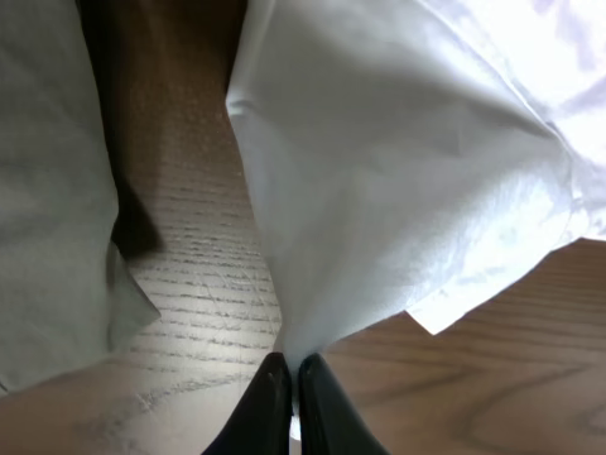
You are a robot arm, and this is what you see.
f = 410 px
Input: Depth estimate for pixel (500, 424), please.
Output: About 0.268m
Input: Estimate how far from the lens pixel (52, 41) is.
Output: About 0.100m
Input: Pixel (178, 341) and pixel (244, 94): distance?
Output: About 0.118m
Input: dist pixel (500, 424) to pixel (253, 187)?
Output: About 0.228m
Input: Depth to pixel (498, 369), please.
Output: About 0.250m
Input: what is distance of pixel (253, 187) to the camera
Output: About 0.177m
